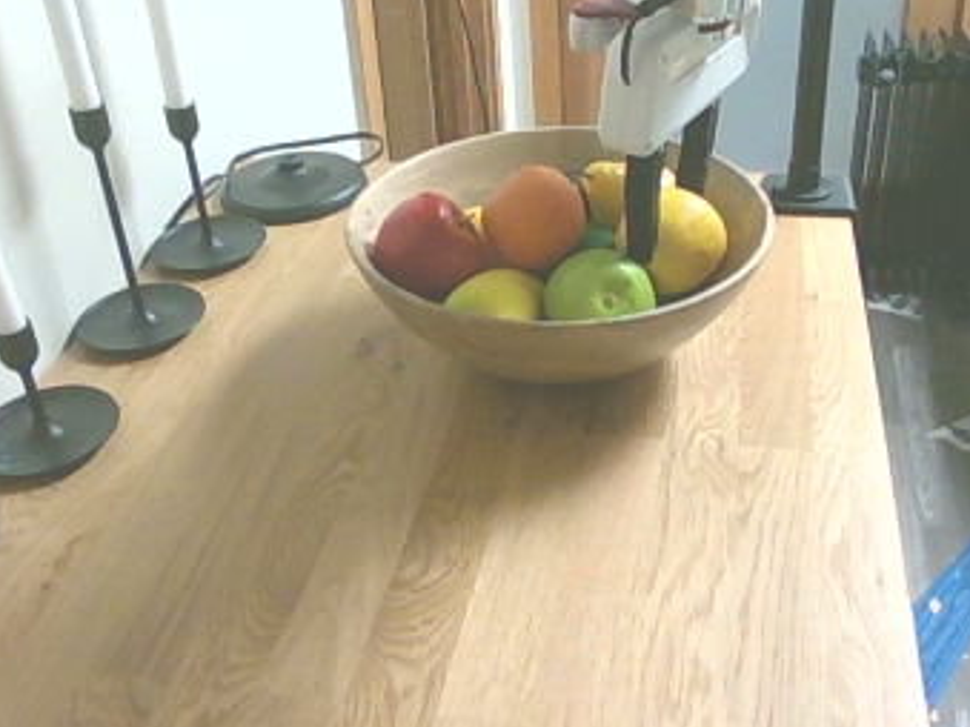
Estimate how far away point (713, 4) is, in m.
0.706
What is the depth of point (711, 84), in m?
0.776
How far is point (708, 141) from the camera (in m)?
0.828
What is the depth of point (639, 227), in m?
0.782
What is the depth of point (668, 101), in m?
0.710
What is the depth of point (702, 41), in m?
0.746
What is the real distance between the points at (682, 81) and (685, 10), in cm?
4.6
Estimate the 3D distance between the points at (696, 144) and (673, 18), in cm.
14.5
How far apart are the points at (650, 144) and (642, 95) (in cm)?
3.4
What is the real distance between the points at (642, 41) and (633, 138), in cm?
6.0
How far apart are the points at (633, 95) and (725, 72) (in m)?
0.140
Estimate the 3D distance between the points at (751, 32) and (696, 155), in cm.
9.7
